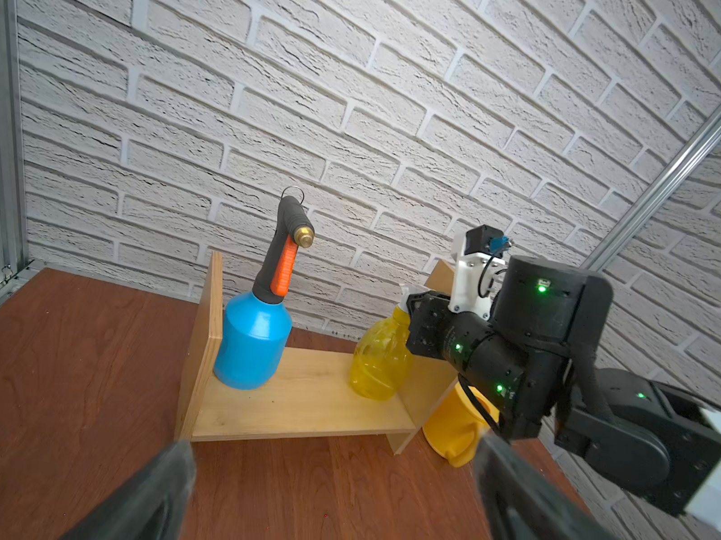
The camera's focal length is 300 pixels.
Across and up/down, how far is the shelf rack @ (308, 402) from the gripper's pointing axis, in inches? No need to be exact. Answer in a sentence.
The sideways and vertical offset from the gripper's axis to the shelf rack @ (308, 402) is 2 in to the left and 10 in down.
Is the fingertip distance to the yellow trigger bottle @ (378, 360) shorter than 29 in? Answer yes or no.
yes
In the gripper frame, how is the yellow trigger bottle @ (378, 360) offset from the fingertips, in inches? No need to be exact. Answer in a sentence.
Move 2 in to the right, 8 in down and 11 in forward.
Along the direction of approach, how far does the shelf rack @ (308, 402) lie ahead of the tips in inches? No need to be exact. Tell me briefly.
10 in.
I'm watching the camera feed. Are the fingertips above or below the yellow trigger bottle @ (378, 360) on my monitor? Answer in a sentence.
In the shot, the fingertips are below the yellow trigger bottle @ (378, 360).
